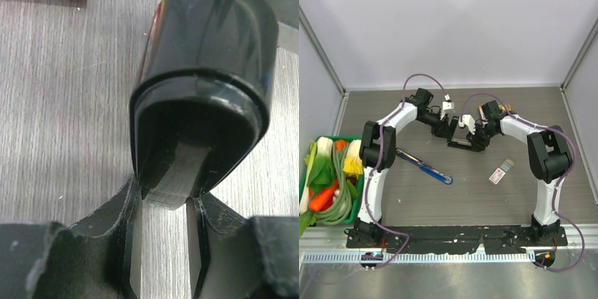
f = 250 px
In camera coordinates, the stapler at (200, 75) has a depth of 0.055 m.
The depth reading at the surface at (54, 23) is 0.203 m.
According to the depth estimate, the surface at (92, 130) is 0.196 m from the camera.
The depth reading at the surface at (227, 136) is 0.063 m.
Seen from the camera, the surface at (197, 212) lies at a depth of 0.091 m.
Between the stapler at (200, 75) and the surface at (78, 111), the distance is 0.157 m.
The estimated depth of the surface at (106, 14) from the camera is 0.213 m.
